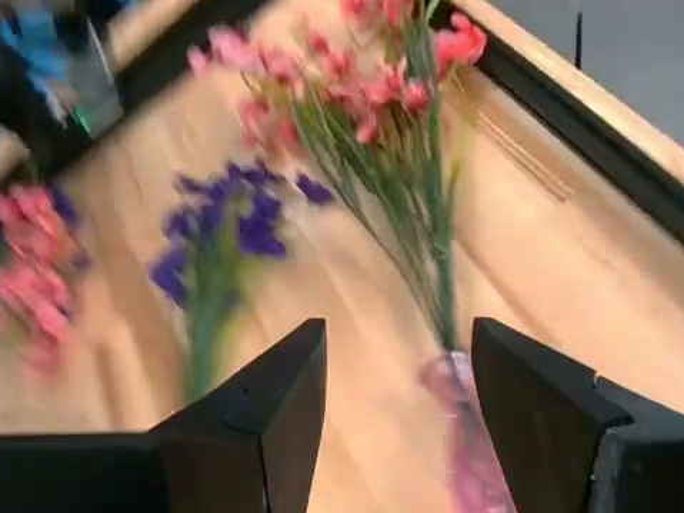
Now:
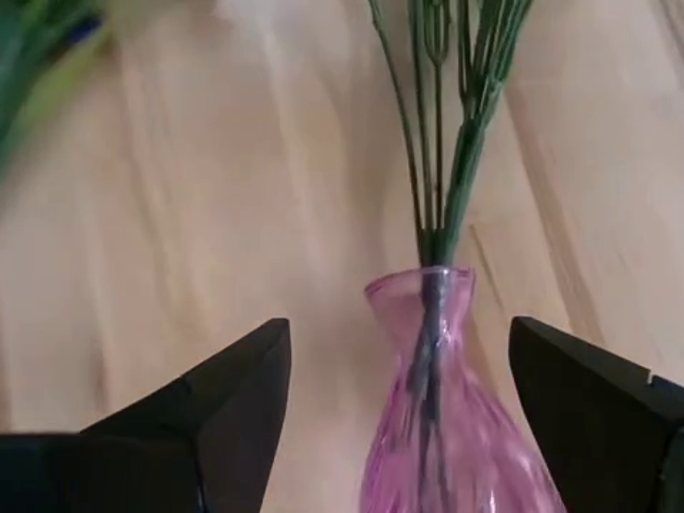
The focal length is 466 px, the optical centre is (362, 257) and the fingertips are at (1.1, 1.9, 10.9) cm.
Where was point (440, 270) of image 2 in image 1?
[456, 354]
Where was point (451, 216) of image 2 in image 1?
[449, 317]
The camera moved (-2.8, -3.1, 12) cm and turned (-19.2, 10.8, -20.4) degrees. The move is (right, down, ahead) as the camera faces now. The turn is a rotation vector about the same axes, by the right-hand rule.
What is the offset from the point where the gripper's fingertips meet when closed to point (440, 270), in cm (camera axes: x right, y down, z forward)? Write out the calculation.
Match in image 1: (456, 354)
Lens distortion: small
With the camera's turn undone = (456, 354) rotated by (19.2, -10.8, 20.4) degrees = (356, 209)
Parallax in x = 356 - 440 = -84 px
Pixels from centre = 356 - 362 = -6 px
Depth = (focal length * move right - pixels from centre * move ahead) / parallax = (466 * (-2.8) - (-6) * 12) / (-84) = (-1304.8 - (-72)) / (-84) = -1232.8 / (-84) = 14.7 cm
Right of the camera = (x - centre x) * depth / focal length = (440 - 362) * 14.7 / 466 = 2.5 cm
Down from the camera = (y - centre y) * depth / focal length = (270 - 257) * 14.7 / 466 = 0.4 cm
Offset = (right, down, depth) - fingertips = (2.5, 0.4, 14.7) - (1.1, 1.9, 10.9) = (1.4, -1.5, 3.8) cm
Between the fingers? no
